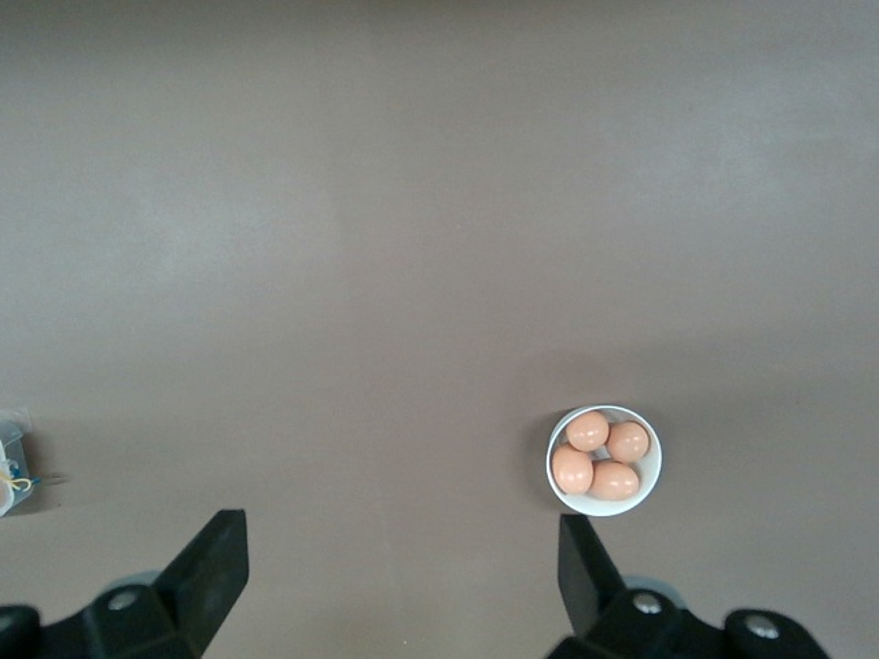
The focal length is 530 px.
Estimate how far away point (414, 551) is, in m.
0.603
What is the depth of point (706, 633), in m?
0.102
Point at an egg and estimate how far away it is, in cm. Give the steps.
Position in the image: (572, 466)
Edge pixels: (572, 446), (572, 493)
Apparent size = 493 - 446 = 47 px
Physical size ≈ 4.7 cm
Depth = focal length · physical size / apparent size = 530 · 4.7 / 47 = 53.0 cm
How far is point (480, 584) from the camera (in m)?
0.608
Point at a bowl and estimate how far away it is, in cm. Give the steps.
Position in the image: (648, 467)
Edge pixels: (545, 460), (661, 460)
Apparent size = 661 - 545 = 116 px
Physical size ≈ 11.9 cm
Depth = focal length · physical size / apparent size = 530 · 11.9 / 116 = 54.4 cm
